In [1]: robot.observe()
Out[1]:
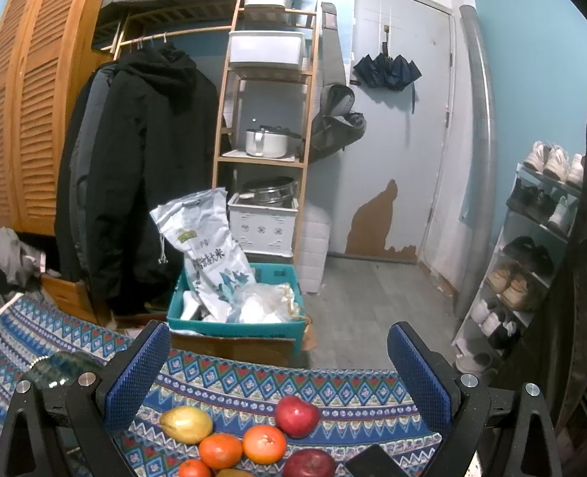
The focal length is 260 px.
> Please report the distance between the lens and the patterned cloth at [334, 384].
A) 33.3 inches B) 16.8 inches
B
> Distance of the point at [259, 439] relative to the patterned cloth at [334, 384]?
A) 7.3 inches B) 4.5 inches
A
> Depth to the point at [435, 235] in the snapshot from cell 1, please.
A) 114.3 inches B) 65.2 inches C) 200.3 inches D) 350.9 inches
B
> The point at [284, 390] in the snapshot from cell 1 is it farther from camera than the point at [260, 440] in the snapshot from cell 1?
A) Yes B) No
A
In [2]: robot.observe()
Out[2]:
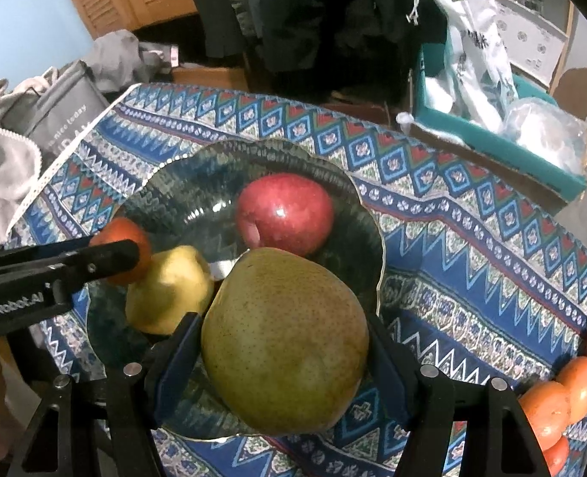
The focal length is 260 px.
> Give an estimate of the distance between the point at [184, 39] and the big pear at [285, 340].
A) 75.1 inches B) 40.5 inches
B
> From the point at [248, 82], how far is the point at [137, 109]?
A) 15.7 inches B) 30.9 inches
A
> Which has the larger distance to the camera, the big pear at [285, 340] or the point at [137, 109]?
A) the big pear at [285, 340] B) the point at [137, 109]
B
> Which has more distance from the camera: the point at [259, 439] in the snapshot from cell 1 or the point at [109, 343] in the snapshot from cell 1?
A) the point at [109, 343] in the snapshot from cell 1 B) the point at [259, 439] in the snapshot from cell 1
A
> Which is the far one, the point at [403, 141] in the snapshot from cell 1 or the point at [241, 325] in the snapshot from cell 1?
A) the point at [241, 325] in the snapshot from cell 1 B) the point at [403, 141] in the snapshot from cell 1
B
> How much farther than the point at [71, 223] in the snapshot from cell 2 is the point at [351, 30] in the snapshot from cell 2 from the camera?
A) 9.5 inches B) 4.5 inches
B
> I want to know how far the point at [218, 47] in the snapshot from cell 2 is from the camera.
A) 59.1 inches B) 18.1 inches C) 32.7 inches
B
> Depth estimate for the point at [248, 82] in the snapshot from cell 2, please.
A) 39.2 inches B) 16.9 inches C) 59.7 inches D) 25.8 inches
D
